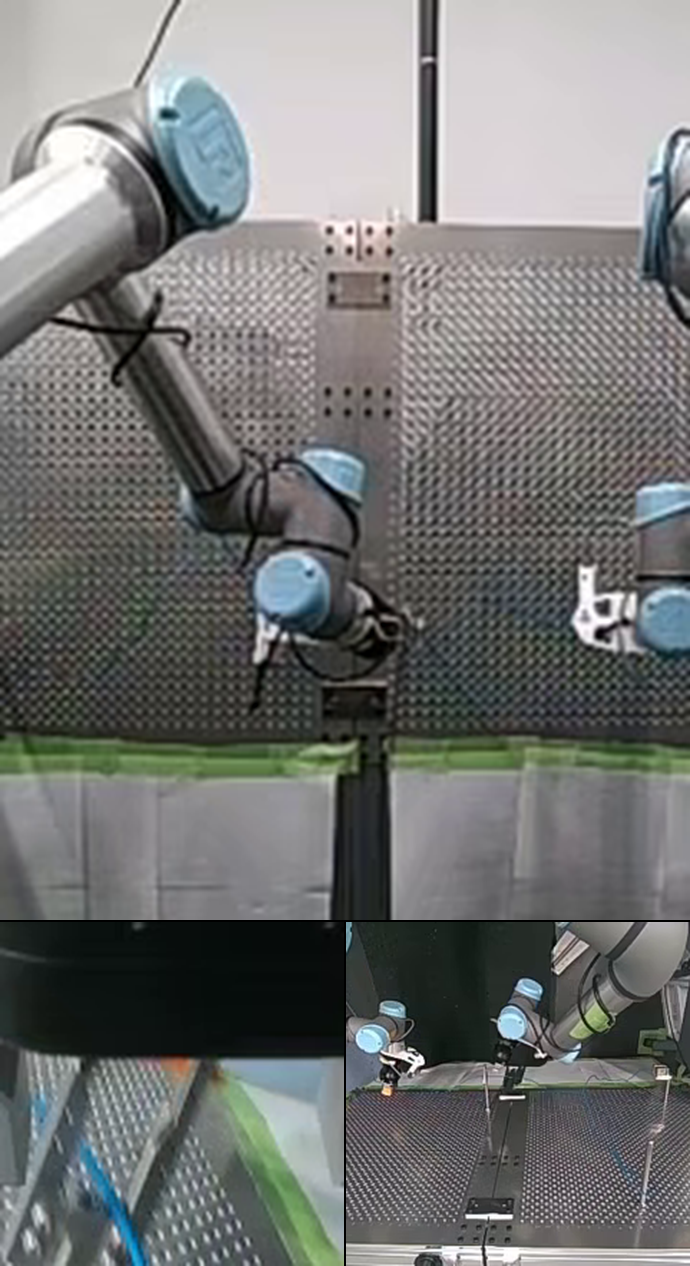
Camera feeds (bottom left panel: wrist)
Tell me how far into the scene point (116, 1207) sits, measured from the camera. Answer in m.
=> The depth is 0.205 metres.
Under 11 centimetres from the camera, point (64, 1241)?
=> no
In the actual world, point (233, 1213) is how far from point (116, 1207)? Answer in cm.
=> I'd say 35.3 centimetres.
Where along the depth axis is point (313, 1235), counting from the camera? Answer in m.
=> It's about 0.568 metres away.
